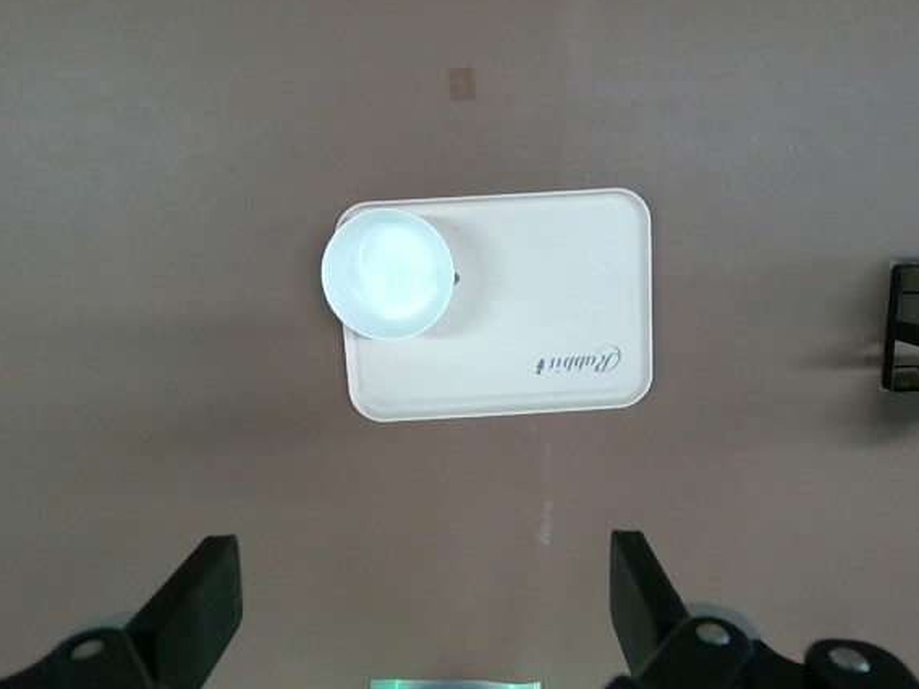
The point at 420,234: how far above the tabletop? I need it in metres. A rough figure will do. 0.04 m.
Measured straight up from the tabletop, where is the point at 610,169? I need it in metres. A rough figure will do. 0.00 m.
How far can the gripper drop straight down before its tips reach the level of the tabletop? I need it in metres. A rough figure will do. 0.47 m.
